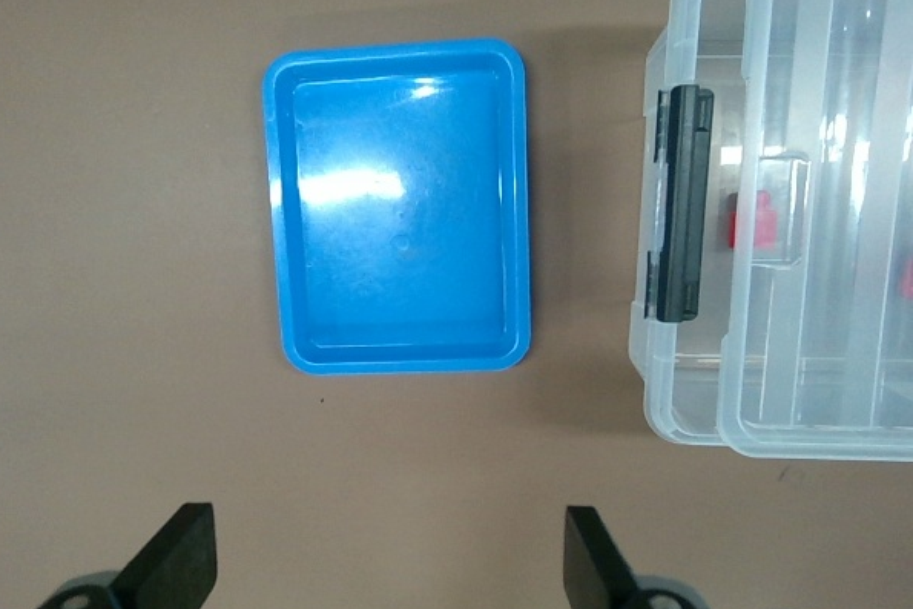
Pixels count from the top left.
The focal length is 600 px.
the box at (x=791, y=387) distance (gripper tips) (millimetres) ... 434
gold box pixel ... Not in view.
